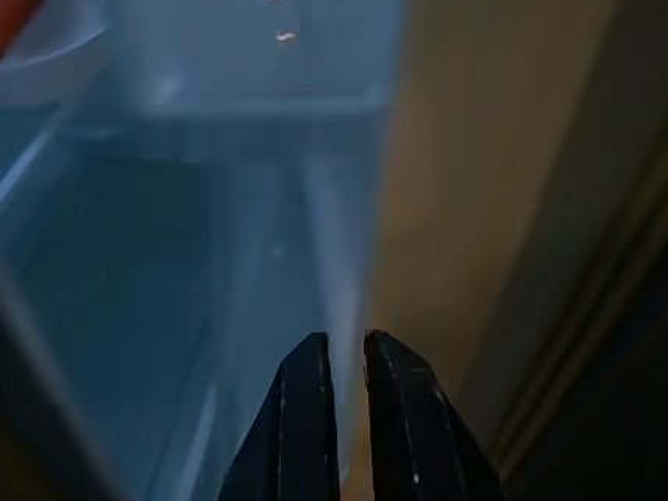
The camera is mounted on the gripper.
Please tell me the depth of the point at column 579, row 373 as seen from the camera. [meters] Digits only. 0.13
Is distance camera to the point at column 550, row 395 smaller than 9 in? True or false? True
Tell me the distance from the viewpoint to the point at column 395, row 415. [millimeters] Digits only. 83
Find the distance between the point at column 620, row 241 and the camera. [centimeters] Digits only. 11
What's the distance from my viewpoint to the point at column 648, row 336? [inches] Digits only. 4
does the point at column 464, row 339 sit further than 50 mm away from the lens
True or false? True
